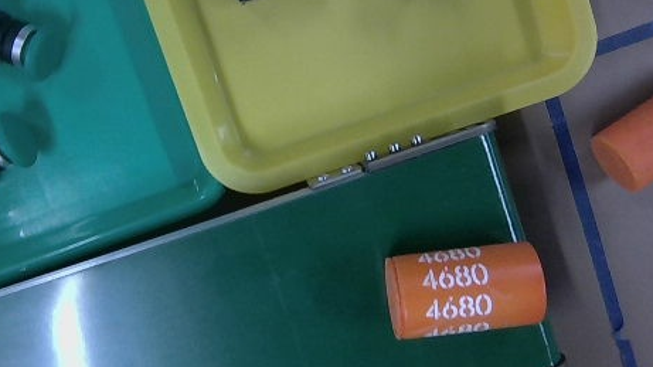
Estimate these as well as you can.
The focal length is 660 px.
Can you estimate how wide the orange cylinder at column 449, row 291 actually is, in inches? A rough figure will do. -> roughly 2in
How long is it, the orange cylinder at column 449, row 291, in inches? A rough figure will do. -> roughly 3in
